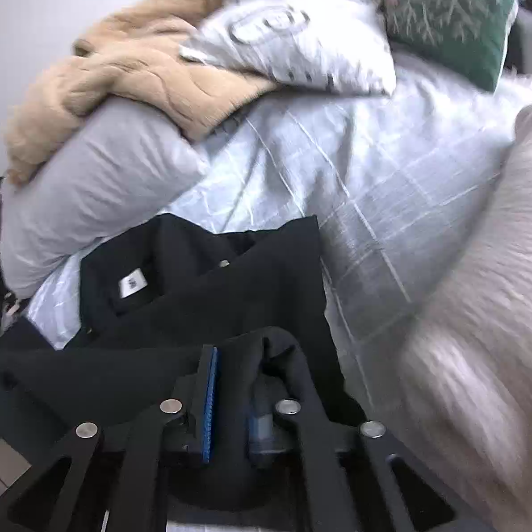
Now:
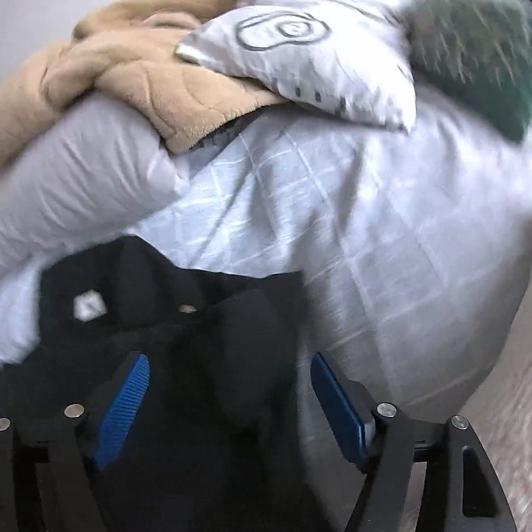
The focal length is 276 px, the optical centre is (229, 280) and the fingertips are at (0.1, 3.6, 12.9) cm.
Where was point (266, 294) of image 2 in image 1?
[288, 237]
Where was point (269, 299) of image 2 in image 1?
[291, 241]
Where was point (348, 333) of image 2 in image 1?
[361, 255]
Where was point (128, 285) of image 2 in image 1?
[168, 255]
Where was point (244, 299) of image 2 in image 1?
[268, 243]
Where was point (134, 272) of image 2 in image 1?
[172, 243]
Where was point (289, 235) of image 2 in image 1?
[301, 193]
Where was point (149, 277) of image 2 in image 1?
[186, 245]
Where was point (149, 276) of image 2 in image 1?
[187, 244]
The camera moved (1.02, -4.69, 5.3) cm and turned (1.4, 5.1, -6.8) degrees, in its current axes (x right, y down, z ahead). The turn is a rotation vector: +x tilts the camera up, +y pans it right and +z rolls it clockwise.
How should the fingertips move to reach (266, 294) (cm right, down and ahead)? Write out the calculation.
Same point in image 1: (288, 237)
Lens distortion: small
Corrected for the turn = (288, 237) rotated by (-1.4, -5.1, 6.8) degrees = (267, 250)
Shift in y = 250 - 294 = -44 px
Pixels from centre = 250 - 280 = -30 px
Depth = (focal length · move down - pixels from centre · move ahead) / shift = (276 · (-4.69) - (-30) · 5.3) / (-44) = (-1294.44 - (-159)) / (-44) = -1135.44 / (-44) = 25.8 cm
Right of the camera = (x - centre x) · depth / focal length = (266 - 229) · 25.8 / 276 = 3.5 cm
Down from the camera = (y - centre y) · depth / focal length = (294 - 280) · 25.8 / 276 = 1.3 cm
Offset = (right, down, depth) - fingertips = (3.5, 1.3, 25.8) - (0.1, 3.6, 12.9) = (3.4, -2.3, 12.9) cm
Between the fingers? no
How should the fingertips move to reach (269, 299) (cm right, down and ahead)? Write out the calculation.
Same point in image 1: (291, 241)
Lens distortion: small
Corrected for the turn = (291, 241) rotated by (-1.4, -5.1, 6.8) degrees = (269, 254)
Shift in y = 254 - 299 = -45 px
Pixels from centre = 254 - 280 = -26 px
Depth = (focal length · move down - pixels from centre · move ahead) / shift = (276 · (-4.69) - (-26) · 5.3) / (-45) = (-1294.44 - (-137.8)) / (-45) = -1156.64 / (-45) = 25.7 cm
Right of the camera = (x - centre x) · depth / focal length = (269 - 229) · 25.7 / 276 = 3.7 cm
Down from the camera = (y - centre y) · depth / focal length = (299 - 280) · 25.7 / 276 = 1.8 cm
Offset = (right, down, depth) - fingertips = (3.7, 1.8, 25.7) - (0.1, 3.6, 12.9) = (3.6, -1.8, 12.8) cm
Between the fingers? no
